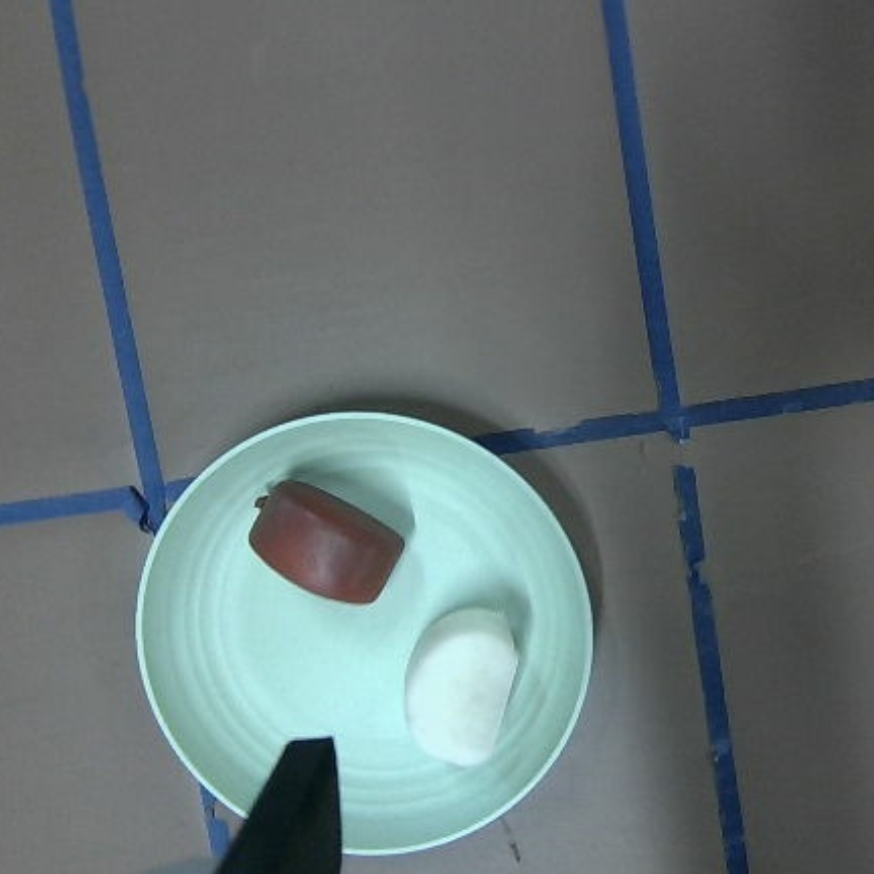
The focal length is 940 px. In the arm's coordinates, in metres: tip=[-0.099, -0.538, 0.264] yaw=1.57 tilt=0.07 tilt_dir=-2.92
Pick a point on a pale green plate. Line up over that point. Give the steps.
Pale green plate: at (253, 662)
Spot straight below the gripper: (587, 525)
Gap right in the picture ≈ -0.155 m
Gap up in the picture ≈ -0.060 m
Picture right, in the arm's axes = (cos(yaw), sin(yaw)) = (cos(1.57), sin(1.57)) = (0.001, 1.000)
Picture up, in the arm's axes = (-sin(yaw), cos(yaw)) = (-1.000, 0.001)
Move = gap right × picture right + gap up × picture up = -0.155 × (0.001, 1.000) + (-0.060) × (-1.000, 0.001) = (0.060, -0.155) m
Goal = tip + move = (-0.099, -0.538) + (0.060, -0.155) = (-0.039, -0.693) m
Distance to move = √(0.060² + (-0.155)²) = 0.166 m
Lined up already (within 0.02 m)? 0.166 ≥ 0.02, so no
